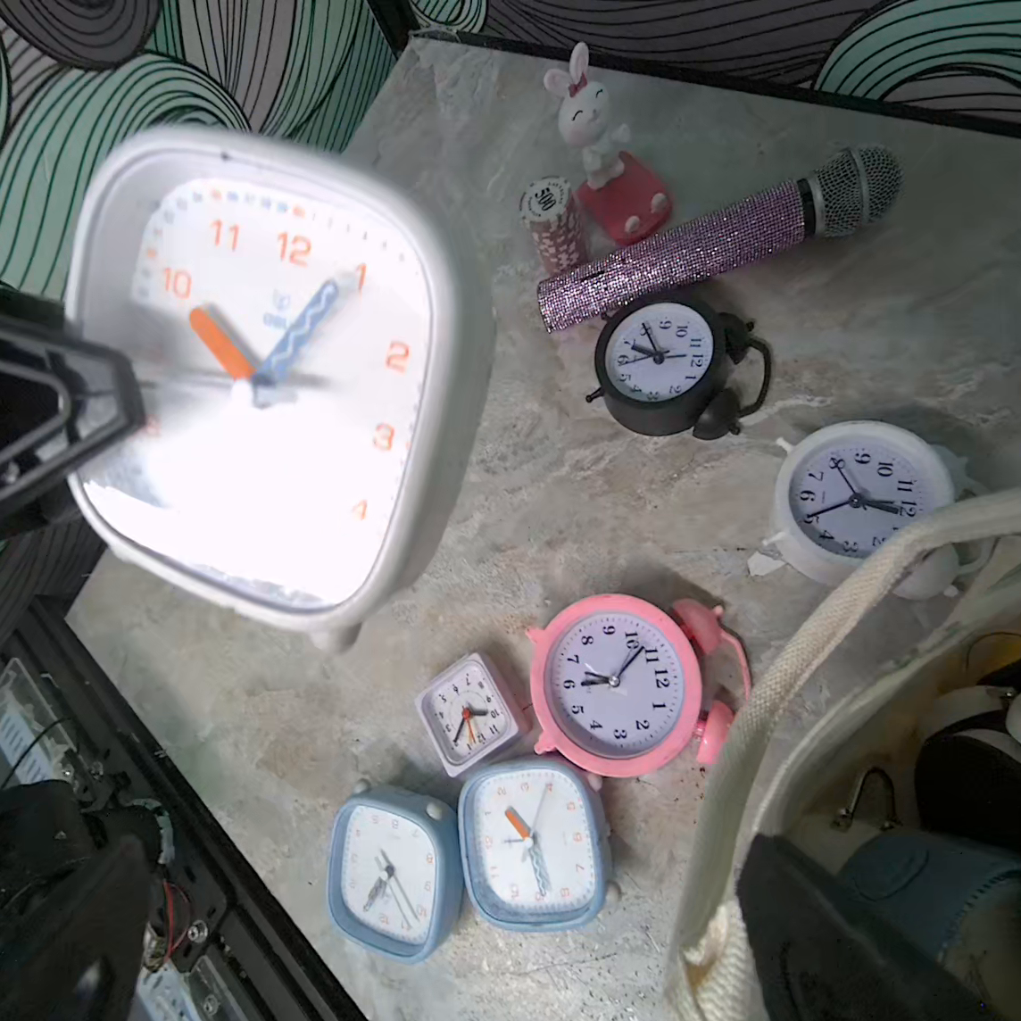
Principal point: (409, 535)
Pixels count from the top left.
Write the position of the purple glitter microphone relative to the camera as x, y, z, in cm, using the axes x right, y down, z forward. 26.7, -20.3, 39.2
